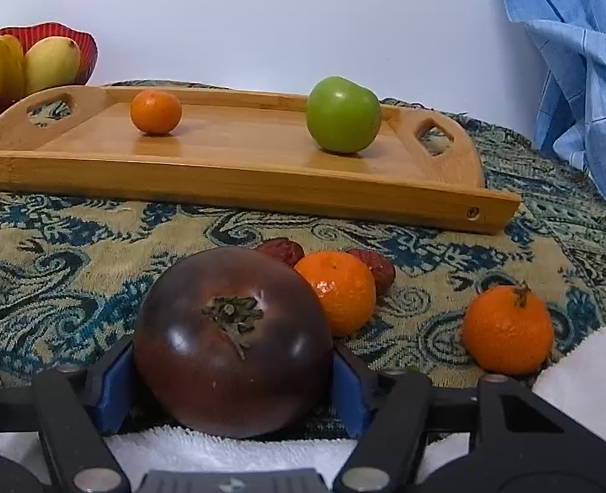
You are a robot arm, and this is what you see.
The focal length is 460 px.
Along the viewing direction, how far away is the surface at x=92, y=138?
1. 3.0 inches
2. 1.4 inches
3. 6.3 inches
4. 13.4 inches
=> 4
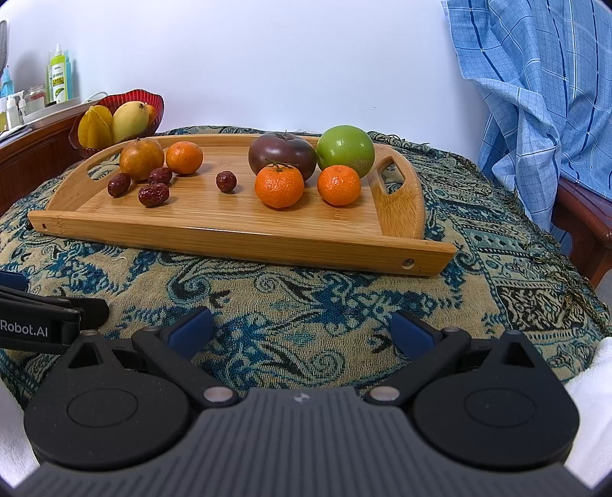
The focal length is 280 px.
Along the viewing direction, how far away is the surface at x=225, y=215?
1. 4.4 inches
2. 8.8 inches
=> 2
